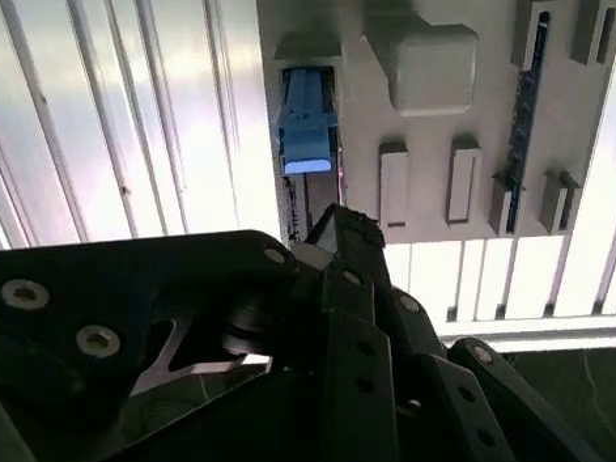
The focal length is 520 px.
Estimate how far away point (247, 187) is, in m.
0.366
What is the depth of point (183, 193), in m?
0.369
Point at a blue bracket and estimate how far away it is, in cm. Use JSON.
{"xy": [306, 124], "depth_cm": 19.8}
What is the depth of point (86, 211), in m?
0.376
